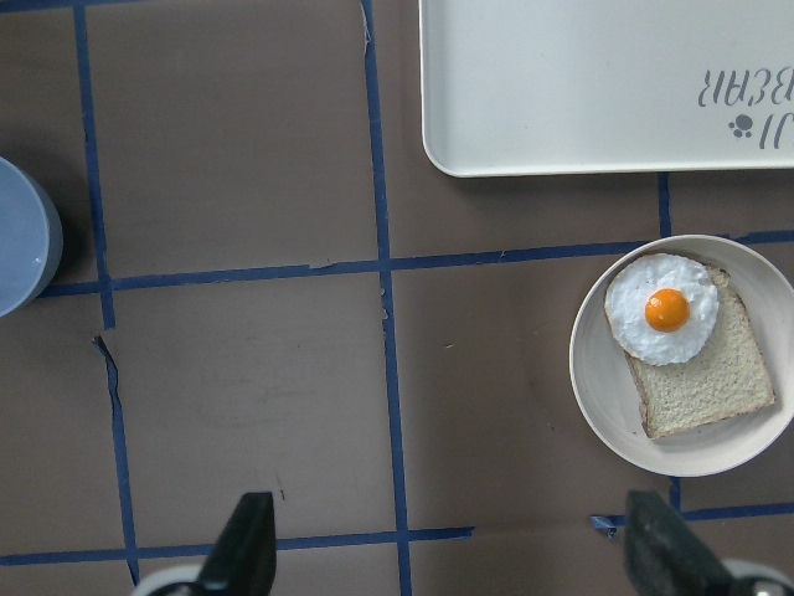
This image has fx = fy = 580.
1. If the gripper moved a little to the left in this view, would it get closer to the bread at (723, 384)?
No
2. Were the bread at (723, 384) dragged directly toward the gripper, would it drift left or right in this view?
Left
